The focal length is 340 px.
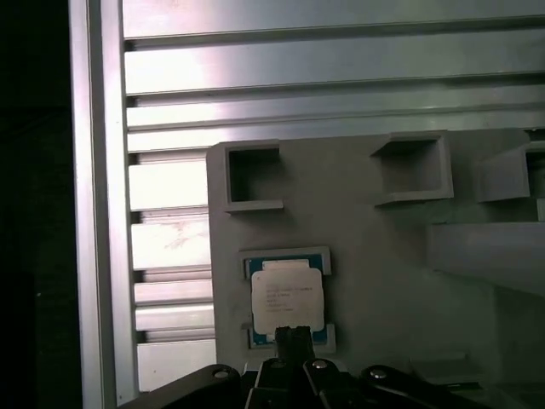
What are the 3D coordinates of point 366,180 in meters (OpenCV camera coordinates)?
(0.062, -0.019, 0.222)

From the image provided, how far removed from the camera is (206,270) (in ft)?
0.742

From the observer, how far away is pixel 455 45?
0.233m

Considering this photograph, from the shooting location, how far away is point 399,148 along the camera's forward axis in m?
0.203

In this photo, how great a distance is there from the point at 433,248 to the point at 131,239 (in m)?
0.199

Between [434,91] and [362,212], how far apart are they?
101 millimetres

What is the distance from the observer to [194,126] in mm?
232

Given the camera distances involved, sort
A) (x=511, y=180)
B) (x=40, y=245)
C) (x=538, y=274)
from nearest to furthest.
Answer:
(x=538, y=274) < (x=511, y=180) < (x=40, y=245)

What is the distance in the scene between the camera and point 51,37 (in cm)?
107.3

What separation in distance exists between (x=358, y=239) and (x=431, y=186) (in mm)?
55

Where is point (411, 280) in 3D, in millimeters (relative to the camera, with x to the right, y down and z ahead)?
(91, 47, 219)

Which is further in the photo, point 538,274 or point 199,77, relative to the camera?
point 199,77

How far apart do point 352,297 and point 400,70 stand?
159 millimetres

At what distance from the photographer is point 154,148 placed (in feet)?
0.758

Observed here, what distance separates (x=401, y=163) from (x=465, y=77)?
0.259 feet

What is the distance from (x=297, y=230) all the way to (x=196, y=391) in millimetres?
136

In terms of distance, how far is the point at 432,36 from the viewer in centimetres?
23.3

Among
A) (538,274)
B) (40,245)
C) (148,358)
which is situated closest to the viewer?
(538,274)

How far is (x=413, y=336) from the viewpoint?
21.8cm

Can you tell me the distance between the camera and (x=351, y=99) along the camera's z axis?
0.762 feet

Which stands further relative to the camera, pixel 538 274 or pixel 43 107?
pixel 43 107

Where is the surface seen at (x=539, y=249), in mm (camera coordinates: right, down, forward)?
(104, 16, 130)
